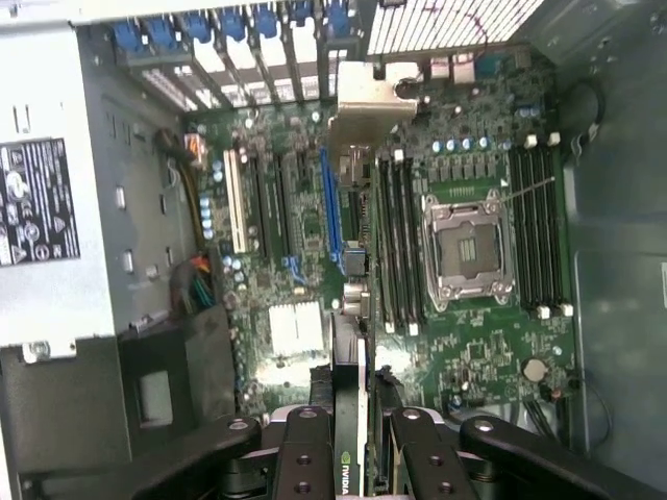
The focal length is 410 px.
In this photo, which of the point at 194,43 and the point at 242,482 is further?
the point at 194,43

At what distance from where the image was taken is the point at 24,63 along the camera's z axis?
0.211 m

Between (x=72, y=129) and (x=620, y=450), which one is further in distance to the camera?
(x=620, y=450)

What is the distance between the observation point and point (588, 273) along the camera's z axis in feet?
1.124

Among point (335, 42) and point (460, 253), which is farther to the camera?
point (460, 253)

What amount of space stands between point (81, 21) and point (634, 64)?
33.2 cm

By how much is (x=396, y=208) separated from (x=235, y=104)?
0.164 meters

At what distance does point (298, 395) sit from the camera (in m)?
0.367

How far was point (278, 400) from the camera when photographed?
1.204ft

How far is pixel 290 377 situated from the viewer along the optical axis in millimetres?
366

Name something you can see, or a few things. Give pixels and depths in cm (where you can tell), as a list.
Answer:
- processor socket [466,250]: 36.1 cm
- gpu [365,99]
- green motherboard [302,240]: 36.1 cm

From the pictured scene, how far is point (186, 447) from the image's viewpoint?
0.296 feet

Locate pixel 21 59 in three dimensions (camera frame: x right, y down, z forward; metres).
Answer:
(-0.162, -0.101, 0.211)

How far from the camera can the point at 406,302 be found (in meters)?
0.361

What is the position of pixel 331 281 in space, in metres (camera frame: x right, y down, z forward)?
(-0.001, 0.024, 0.363)

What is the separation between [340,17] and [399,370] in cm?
28.0

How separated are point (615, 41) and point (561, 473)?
11.75 inches

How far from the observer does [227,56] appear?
257 millimetres
